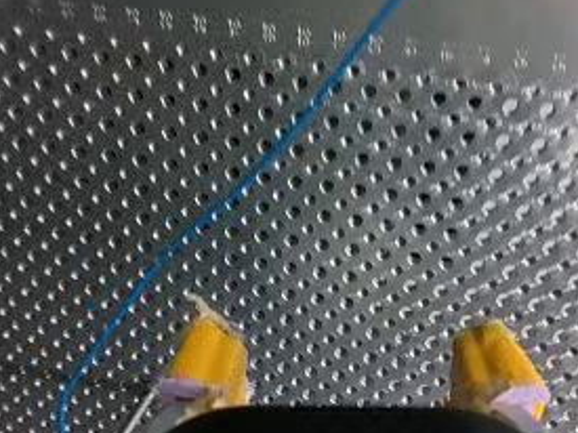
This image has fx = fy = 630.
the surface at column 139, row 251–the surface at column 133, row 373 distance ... 104 millimeters
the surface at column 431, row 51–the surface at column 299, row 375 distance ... 239 millimeters
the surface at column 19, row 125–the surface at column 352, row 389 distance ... 282 millimeters
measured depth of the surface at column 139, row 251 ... 437 millimeters
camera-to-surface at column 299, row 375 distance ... 449 millimeters
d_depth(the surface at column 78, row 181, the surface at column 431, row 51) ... 83 millimeters
